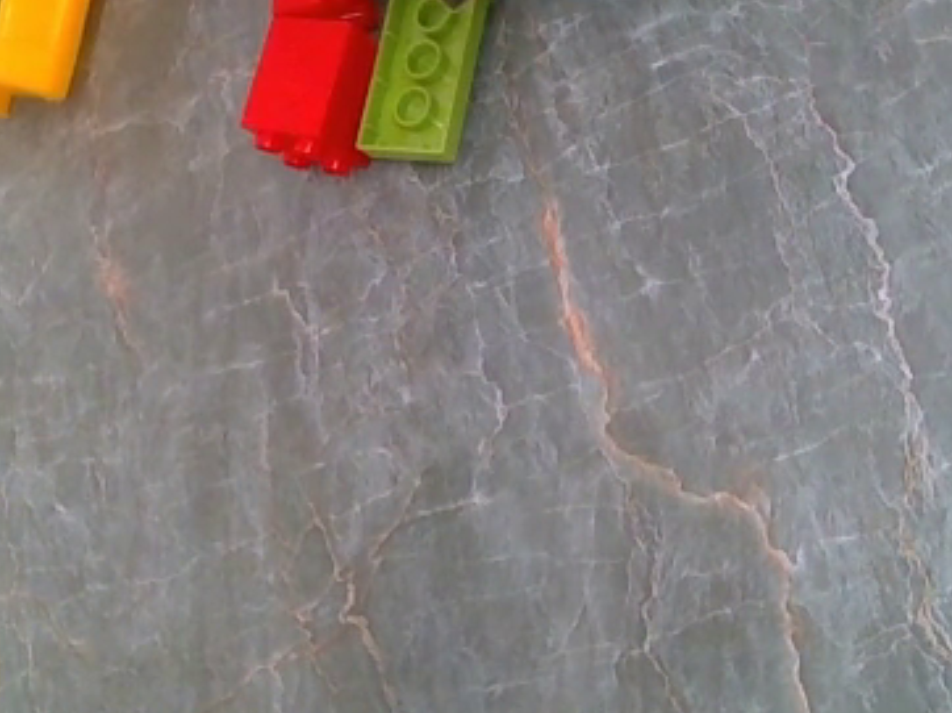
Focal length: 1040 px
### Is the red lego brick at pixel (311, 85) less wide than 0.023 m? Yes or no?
no

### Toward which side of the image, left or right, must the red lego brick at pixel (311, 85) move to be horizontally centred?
right

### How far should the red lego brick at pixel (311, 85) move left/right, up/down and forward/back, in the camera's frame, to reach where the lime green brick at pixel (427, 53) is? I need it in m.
right 0.04 m, then up 0.01 m, then forward 0.01 m

